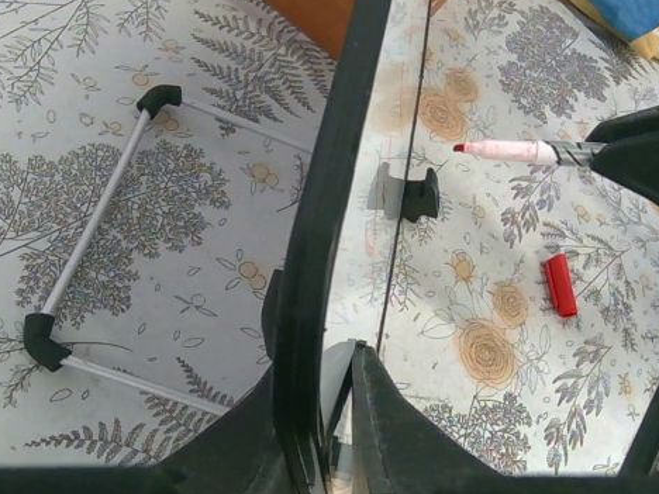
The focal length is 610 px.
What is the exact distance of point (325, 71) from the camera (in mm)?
390

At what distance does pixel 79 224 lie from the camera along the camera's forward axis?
27.6cm

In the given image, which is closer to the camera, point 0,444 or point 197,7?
point 0,444

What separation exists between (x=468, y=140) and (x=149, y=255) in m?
0.239

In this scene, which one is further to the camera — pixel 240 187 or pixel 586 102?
pixel 586 102

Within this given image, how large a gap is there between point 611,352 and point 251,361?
24.6 centimetres

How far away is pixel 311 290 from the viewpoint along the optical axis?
0.079 m

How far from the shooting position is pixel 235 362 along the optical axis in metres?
0.277

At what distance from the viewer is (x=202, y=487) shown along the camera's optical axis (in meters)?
0.066

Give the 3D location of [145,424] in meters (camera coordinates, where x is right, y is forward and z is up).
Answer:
(-0.076, 0.248, -0.074)

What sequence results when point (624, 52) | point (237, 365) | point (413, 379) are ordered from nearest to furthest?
point (237, 365) → point (413, 379) → point (624, 52)

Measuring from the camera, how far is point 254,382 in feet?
0.908

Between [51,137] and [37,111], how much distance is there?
0.050ft

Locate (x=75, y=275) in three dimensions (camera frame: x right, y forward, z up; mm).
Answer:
(-111, 264, -12)

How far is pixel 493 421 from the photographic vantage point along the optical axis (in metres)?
0.323

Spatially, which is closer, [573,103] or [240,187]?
[240,187]

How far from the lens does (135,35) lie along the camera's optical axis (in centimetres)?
33.8

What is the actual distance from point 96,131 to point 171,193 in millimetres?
47

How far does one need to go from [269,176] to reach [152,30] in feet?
0.348

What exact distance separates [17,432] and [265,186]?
168 millimetres

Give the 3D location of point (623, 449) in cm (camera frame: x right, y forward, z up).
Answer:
(17.7, 35.4, -12.2)

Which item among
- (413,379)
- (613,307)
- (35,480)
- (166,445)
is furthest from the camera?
(613,307)

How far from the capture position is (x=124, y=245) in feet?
0.919
